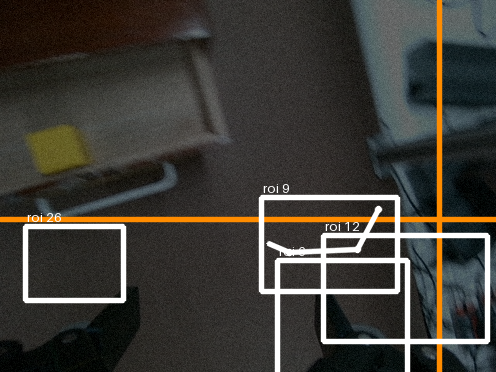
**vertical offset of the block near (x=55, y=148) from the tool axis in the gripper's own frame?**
83 millimeters up

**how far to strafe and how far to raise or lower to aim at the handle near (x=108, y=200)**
176 millimeters left, 15 millimeters up

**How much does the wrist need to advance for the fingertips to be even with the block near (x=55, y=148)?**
197 millimeters

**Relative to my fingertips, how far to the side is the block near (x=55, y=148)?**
215 millimeters left

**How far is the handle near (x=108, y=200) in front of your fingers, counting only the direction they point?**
241 millimeters

